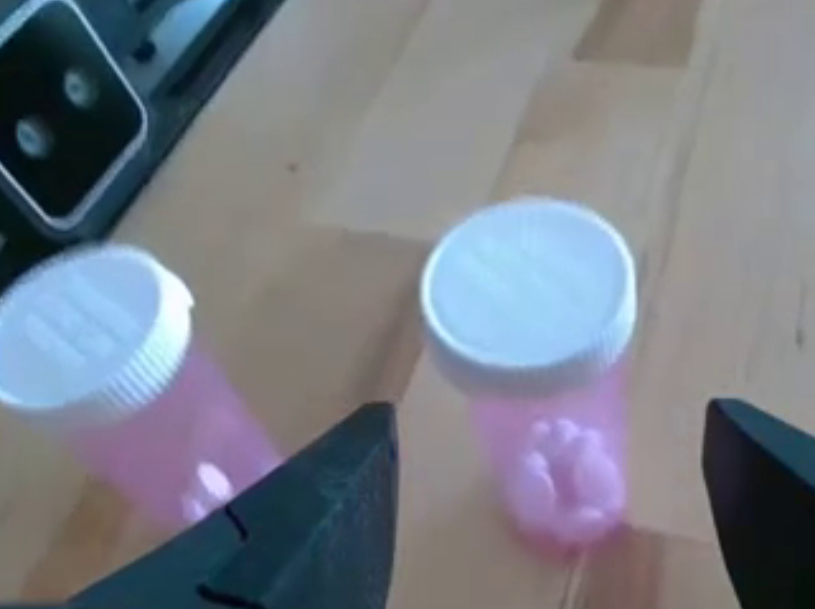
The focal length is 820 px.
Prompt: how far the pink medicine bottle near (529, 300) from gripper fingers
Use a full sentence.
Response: From the end effector fingertips to the pink medicine bottle near (529, 300) it is 2.2 cm.

